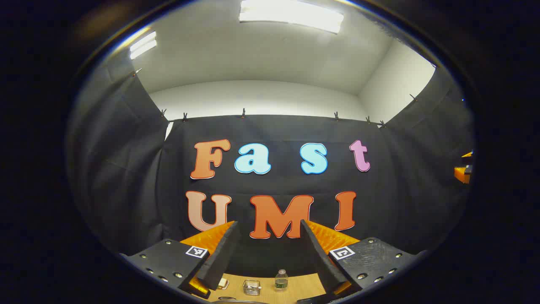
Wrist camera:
Distance of point <190, 191> from the lens in mm? Roughly is fine. Number only.
617
How far back from the lens is point <333, 64> in mm? Roughly is fine. Number only.
1317
Based on this photo, what's the distance between point <185, 91> and point <271, 171> in mm? Roughly is fine. Number only.
1689
Work out how far point <271, 171> is from the camera's viewpoint. Use mm. Roughly is fine. Number only.
639
Need to know how much deeper point <372, 122> is than point <227, 121>. Use mm. Roughly is fine. Number only.
127
Tell me if point <185, 91> is beyond 2000 mm from the camera. True or false?
false
